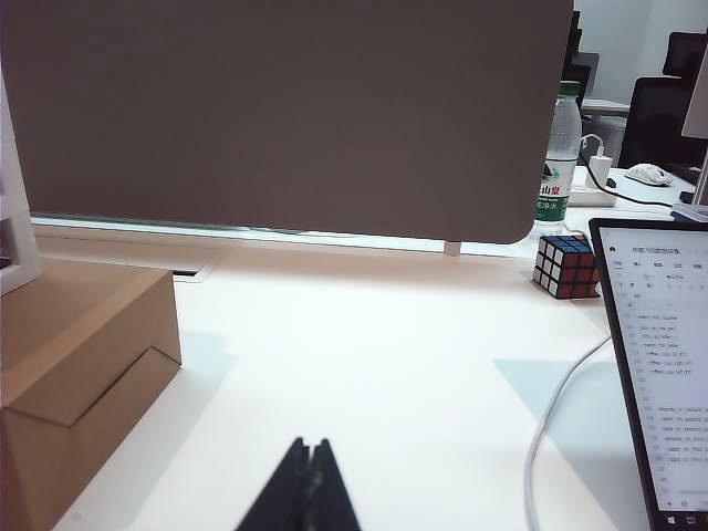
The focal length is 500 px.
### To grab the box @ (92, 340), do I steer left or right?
Left

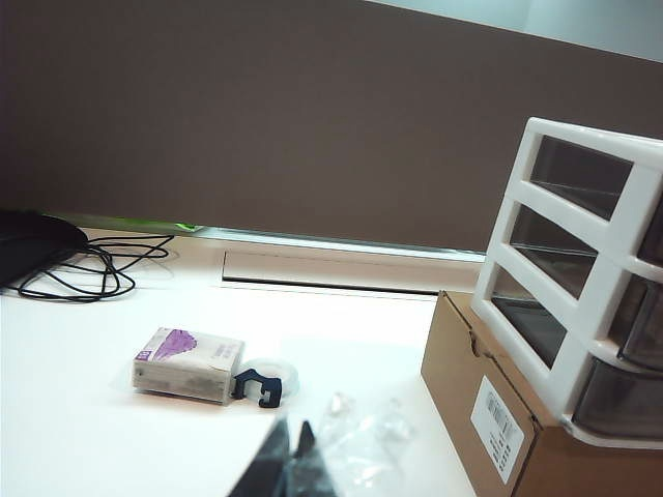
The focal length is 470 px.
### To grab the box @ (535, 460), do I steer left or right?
Right

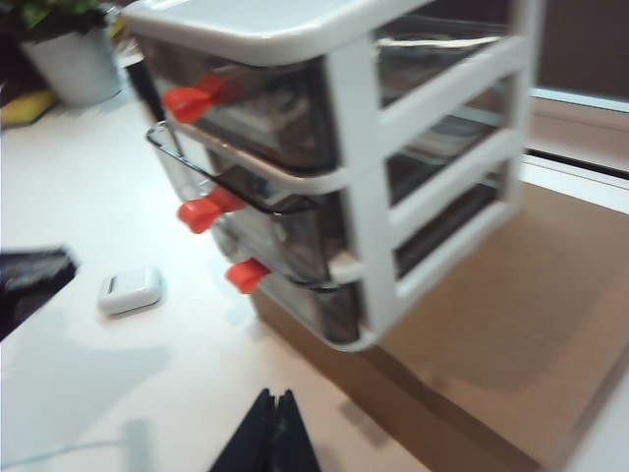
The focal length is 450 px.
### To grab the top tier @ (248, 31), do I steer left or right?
Left

